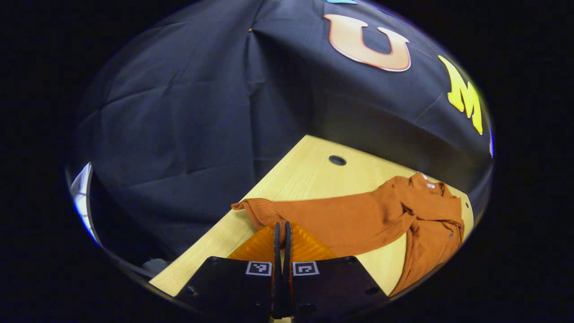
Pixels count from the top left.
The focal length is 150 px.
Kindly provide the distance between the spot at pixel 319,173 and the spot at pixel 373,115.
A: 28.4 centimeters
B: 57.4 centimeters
A
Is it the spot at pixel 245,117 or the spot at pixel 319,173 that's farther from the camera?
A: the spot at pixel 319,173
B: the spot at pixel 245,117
B
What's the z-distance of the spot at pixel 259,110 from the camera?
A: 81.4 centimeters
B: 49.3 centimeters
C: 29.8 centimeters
B
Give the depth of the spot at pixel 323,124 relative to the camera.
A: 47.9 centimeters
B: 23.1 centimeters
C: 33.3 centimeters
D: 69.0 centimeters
A
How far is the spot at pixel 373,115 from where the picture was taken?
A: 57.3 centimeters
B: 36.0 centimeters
B
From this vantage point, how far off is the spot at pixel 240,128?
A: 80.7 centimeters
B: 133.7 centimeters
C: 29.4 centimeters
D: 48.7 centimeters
D
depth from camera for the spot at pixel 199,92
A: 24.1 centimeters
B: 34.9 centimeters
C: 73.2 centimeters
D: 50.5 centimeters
B
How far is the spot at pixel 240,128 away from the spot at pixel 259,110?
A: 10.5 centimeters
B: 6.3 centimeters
A
